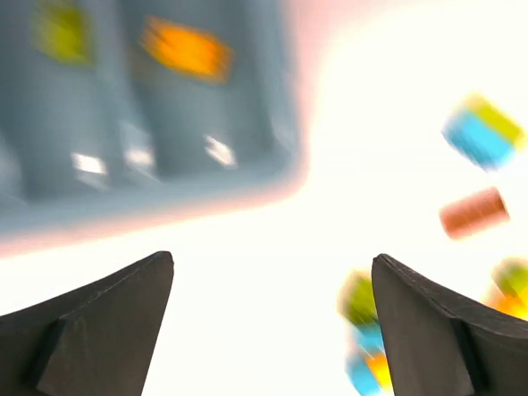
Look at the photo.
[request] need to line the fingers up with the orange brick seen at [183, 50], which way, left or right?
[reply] left
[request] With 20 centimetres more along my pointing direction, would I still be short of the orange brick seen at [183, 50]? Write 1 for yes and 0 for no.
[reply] 1
